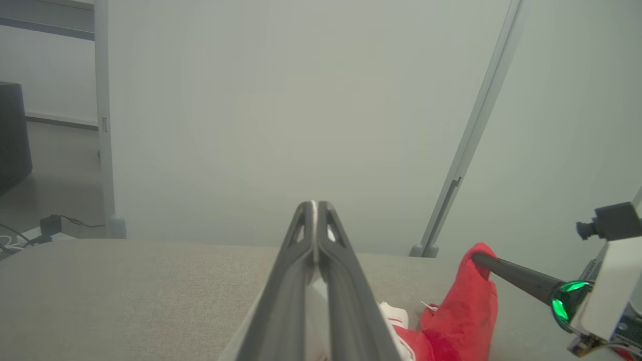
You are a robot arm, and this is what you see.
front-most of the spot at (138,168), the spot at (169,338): The spot at (169,338).
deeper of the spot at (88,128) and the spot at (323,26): The spot at (88,128).
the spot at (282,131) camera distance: 0.670 m.
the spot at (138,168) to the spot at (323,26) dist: 0.580 m.
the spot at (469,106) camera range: 0.738 m.
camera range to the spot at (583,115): 0.813 m.
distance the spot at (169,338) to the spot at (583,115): 1.246 m.
